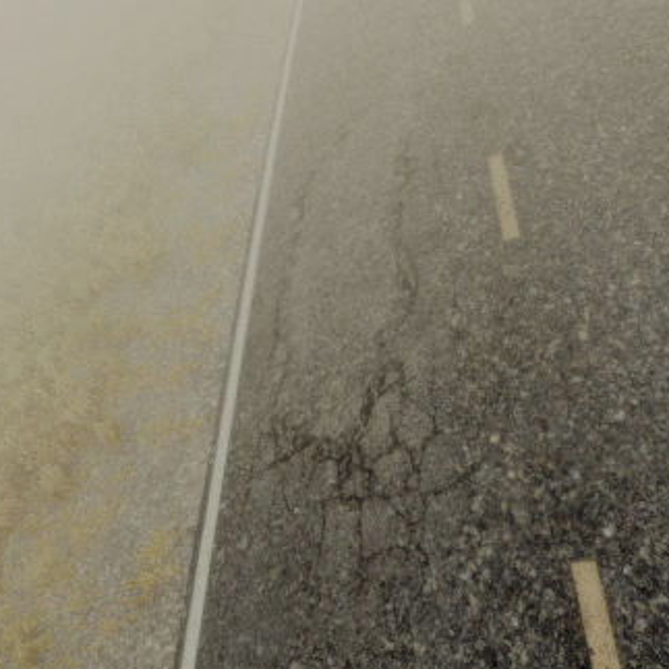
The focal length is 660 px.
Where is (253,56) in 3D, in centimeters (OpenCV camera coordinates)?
(-202, -635, 1691)

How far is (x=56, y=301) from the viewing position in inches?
492

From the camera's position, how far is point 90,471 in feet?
28.6

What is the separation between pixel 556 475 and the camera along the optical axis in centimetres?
571

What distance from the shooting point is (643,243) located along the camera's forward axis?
23.8 feet

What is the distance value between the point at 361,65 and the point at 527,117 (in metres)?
4.56

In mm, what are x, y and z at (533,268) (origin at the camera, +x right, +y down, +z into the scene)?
(2093, -628, 7614)

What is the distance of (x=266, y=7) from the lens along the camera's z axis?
19.0m

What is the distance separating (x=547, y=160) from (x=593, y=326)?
2.91 metres

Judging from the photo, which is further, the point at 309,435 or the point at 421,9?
the point at 421,9

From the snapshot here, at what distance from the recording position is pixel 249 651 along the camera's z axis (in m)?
5.65

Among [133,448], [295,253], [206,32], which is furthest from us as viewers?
[206,32]

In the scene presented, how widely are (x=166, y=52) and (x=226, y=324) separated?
12921 millimetres

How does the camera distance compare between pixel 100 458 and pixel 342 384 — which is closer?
pixel 342 384

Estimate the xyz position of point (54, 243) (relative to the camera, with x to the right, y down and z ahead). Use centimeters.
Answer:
(-605, -187, 1423)

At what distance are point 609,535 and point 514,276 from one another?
3.27 meters

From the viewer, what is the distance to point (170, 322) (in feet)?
33.6

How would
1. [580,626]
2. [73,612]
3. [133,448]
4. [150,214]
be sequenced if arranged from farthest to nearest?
[150,214], [133,448], [73,612], [580,626]

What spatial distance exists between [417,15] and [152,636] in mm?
11843

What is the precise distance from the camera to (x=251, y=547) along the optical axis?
21.3 ft

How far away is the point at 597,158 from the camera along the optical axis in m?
8.50

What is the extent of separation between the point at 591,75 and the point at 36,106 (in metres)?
18.8

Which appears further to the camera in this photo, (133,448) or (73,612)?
(133,448)
